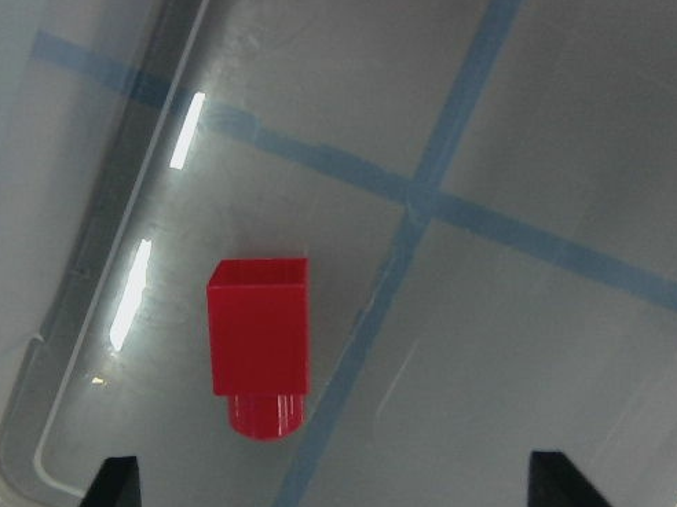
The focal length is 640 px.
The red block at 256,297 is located 2.1 inches from the end effector's fingertips.
